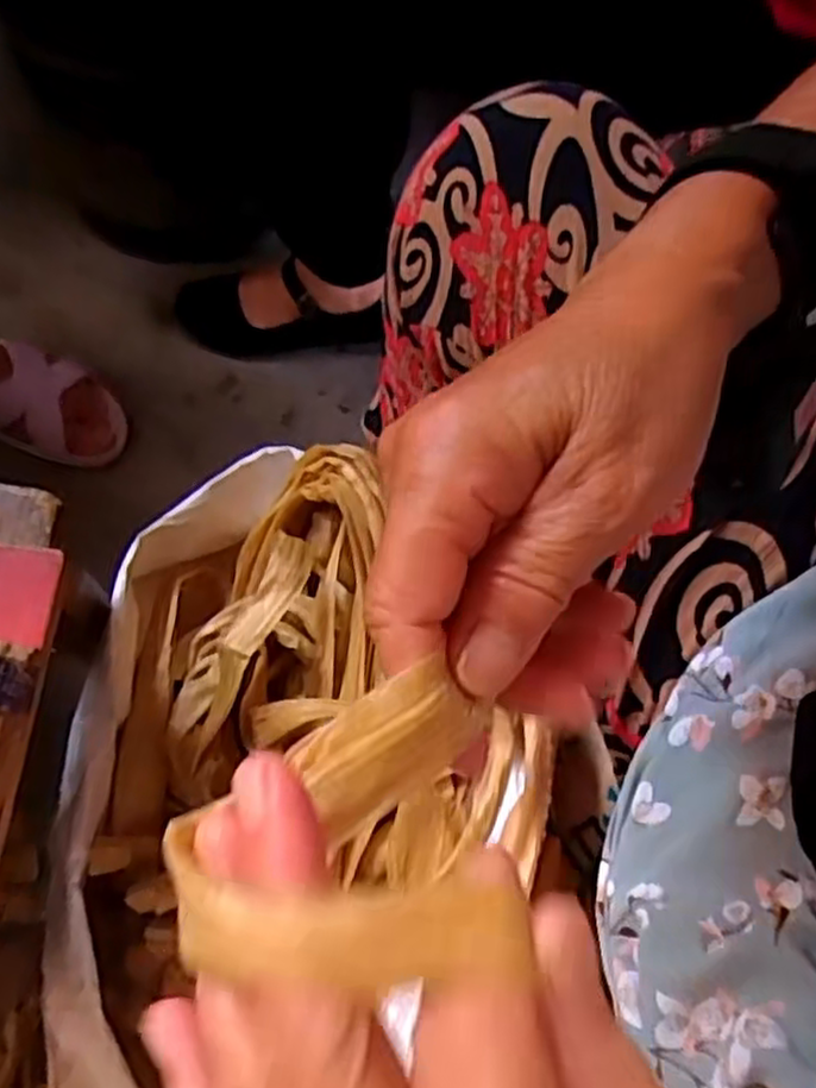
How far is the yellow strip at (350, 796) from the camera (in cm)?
17.0
